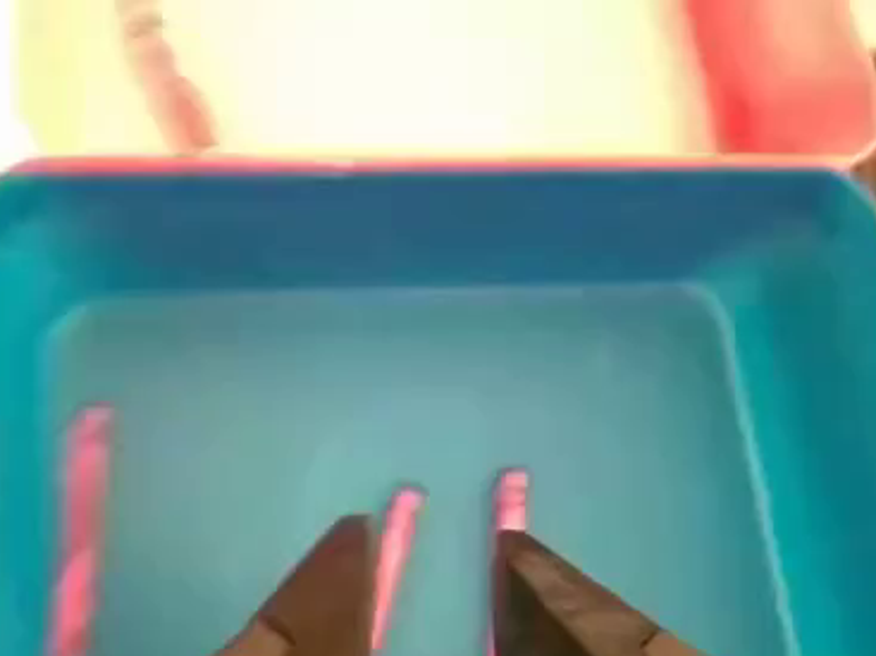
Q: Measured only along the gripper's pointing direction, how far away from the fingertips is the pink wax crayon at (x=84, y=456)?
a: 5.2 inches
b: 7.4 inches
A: a
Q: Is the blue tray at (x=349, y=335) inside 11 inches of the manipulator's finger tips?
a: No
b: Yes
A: b
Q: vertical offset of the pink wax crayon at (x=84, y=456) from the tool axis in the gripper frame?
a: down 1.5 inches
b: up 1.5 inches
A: a
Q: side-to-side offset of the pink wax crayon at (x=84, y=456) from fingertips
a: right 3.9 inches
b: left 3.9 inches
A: b
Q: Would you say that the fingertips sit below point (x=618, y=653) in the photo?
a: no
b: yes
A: a
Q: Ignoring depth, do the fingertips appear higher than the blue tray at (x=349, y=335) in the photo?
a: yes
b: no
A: b
